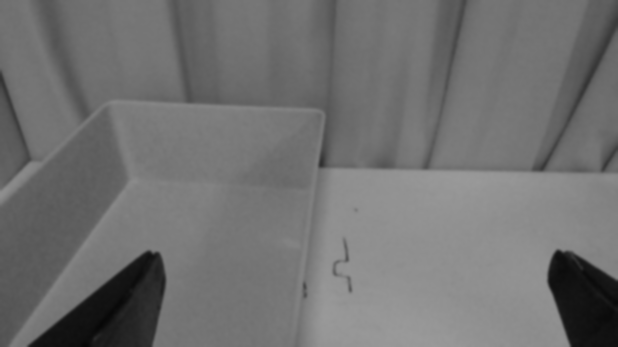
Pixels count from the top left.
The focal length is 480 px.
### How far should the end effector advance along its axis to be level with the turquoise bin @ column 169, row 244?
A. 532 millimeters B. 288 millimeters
B

